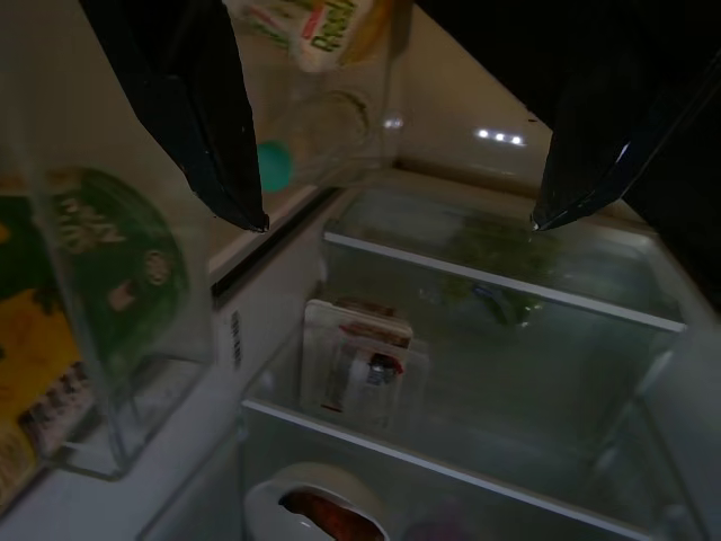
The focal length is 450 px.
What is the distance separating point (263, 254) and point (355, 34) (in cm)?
22.8

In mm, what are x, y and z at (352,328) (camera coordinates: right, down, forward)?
(-11, 61, 531)

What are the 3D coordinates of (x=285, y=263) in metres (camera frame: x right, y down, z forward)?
(-0.080, -0.015, 0.469)

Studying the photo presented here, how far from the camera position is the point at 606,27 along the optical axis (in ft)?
0.252

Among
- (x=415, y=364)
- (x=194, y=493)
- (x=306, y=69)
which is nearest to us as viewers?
(x=306, y=69)

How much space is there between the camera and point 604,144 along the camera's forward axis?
0.261ft

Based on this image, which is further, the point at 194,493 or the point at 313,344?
the point at 313,344

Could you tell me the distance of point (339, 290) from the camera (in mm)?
586

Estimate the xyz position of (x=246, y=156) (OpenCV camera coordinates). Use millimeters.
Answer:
(-25, -26, 96)

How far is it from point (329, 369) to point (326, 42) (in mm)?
379

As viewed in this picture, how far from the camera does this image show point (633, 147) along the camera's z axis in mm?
74

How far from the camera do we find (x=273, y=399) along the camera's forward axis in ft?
1.639

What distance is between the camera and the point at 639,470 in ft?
1.620

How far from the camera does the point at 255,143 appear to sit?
103 mm

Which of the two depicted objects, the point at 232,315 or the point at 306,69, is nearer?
the point at 306,69

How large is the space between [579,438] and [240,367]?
477mm

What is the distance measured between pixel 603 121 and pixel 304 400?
0.554 meters

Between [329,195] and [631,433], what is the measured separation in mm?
481

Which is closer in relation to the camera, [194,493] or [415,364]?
[194,493]

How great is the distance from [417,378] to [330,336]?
0.115m

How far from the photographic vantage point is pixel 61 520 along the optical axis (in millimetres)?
236

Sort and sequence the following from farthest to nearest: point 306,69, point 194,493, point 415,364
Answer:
point 415,364, point 194,493, point 306,69

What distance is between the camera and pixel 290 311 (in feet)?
1.665
